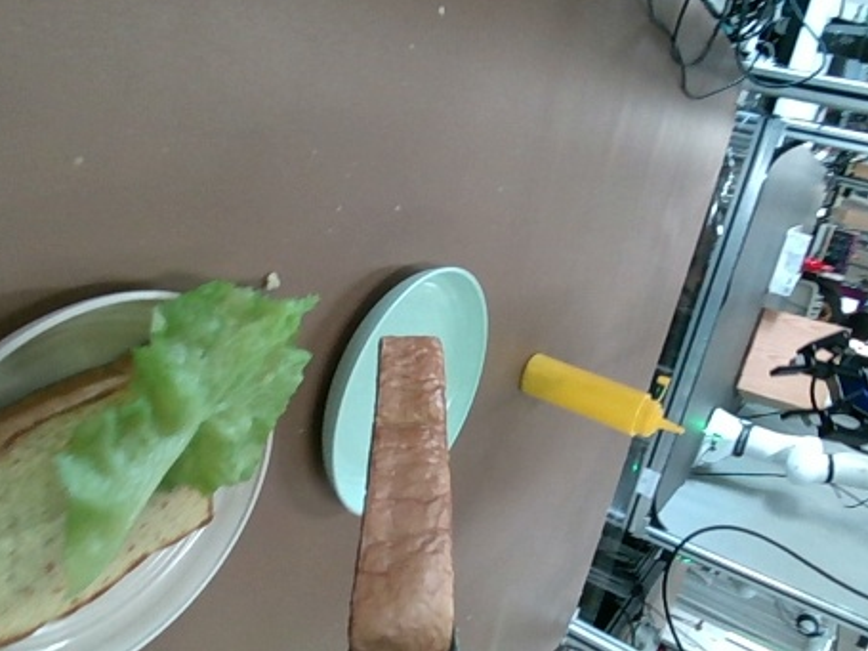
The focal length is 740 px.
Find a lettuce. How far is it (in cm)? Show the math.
Position in the image: (222, 365)
Edges: (72, 590), (267, 296)
Size in pixels = sqrt((267 - 72)^2 + (590 - 296)^2) = 353 px
True size ≈ 15.6 cm
Distance from the camera = focal length * true size / size in pixels = 740 * 15.6 / 353 = 32.7 cm
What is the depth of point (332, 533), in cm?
57.8
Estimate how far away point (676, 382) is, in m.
2.114
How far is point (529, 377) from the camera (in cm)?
83.3
